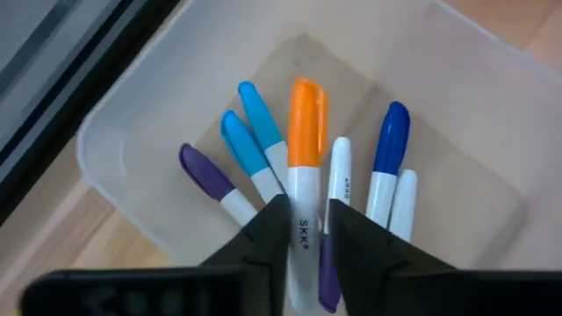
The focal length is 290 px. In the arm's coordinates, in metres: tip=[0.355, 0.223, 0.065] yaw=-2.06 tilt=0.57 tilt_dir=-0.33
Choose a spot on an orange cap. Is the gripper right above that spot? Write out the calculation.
Orange cap: at (307, 123)
Spot straight below the gripper: (309, 210)
Gap right in the image ~ -0.001 m
Gap up in the image ~ 0.034 m
Image right, in the arm's axes = (cos(yaw), sin(yaw)) = (cos(-2.06), sin(-2.06)) = (-0.470, -0.883)
Image up, in the arm's axes = (-sin(yaw), cos(yaw)) = (0.883, -0.470)
Move = gap right * image right + gap up * image up = -0.001 * (-0.470, -0.883) + 0.034 * (0.883, -0.470) = (0.030, -0.015) m
Target = tip + move = (0.355, 0.223) + (0.030, -0.015) = (0.385, 0.208) m
Distance to move = sqrt(0.030**2 + (-0.015)**2) = 0.034 m
Lined up (within 0.02 m)? 0.034 >= 0.02, so no
